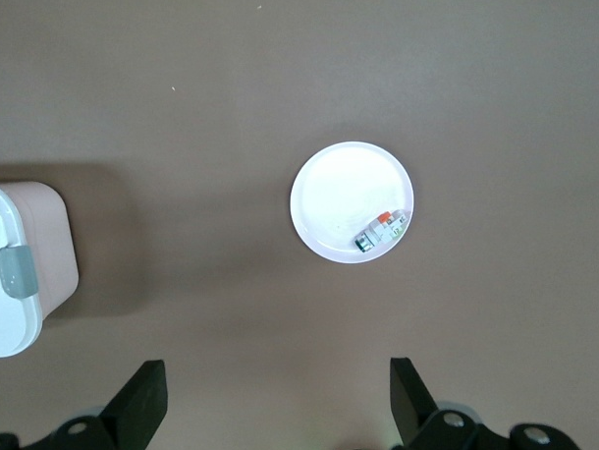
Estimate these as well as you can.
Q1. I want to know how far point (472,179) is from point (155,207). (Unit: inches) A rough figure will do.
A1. I get 19 inches.

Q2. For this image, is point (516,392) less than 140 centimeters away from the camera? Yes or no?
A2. Yes.

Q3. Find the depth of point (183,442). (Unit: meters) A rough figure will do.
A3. I'd say 0.70 meters.

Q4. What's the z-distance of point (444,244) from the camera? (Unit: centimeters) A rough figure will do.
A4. Point (444,244) sits about 60 centimeters away.

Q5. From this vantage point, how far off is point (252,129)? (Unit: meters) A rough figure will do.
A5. About 0.57 meters from the camera.

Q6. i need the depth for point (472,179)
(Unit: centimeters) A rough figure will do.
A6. Depth: 57 centimeters.

